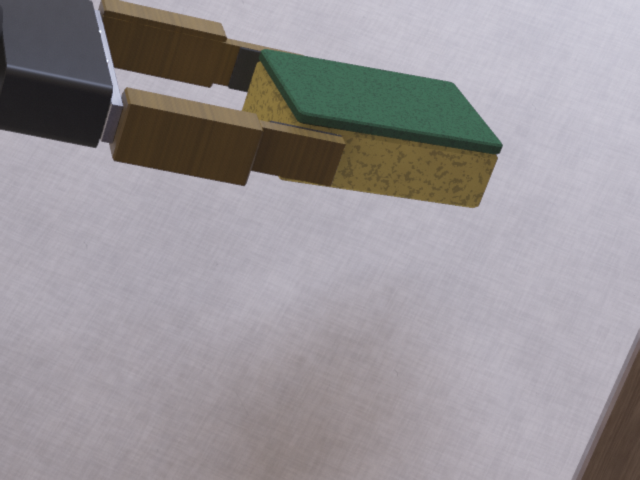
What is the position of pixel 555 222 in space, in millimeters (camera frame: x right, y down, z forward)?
(129, -10, 1002)

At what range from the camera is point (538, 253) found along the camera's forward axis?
3.255 feet

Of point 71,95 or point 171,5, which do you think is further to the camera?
point 171,5

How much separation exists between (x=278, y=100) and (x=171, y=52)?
0.235 ft

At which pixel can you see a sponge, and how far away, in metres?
(382, 126), 0.871 metres

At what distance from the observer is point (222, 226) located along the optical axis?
1.009 metres

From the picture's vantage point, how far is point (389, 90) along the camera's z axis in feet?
2.999

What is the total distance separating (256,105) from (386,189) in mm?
78

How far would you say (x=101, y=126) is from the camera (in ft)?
2.698

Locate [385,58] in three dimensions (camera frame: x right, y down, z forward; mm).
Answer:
(38, -106, 1066)

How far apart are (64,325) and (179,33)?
17.7cm

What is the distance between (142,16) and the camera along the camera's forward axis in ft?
2.979

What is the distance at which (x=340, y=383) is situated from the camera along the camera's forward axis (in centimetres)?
95.5

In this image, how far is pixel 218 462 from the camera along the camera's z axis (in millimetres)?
934

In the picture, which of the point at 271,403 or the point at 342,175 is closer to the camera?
the point at 342,175

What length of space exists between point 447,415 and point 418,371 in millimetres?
30

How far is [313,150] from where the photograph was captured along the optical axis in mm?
853

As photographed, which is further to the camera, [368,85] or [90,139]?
[368,85]
